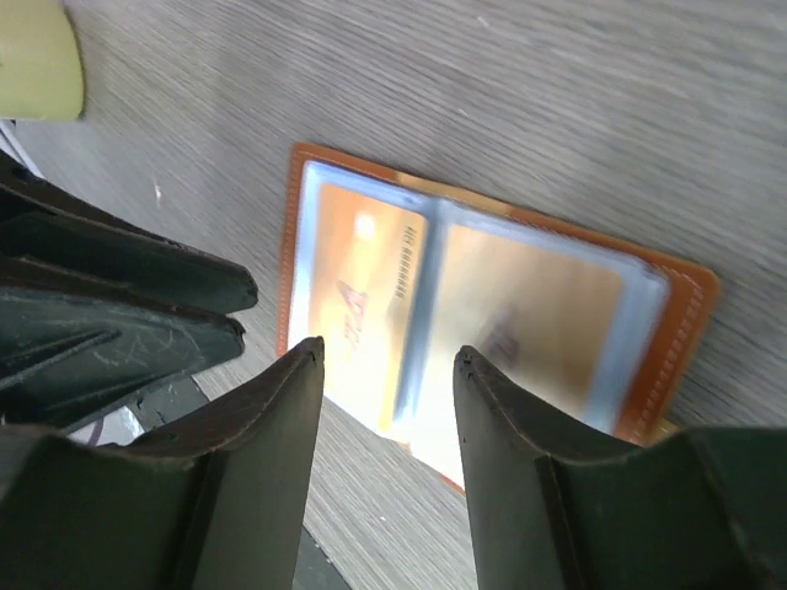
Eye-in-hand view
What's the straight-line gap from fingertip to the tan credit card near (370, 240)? 0.046 meters
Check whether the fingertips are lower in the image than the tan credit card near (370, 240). yes
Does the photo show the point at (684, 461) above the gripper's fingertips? no
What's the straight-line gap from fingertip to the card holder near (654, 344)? 0.075 meters
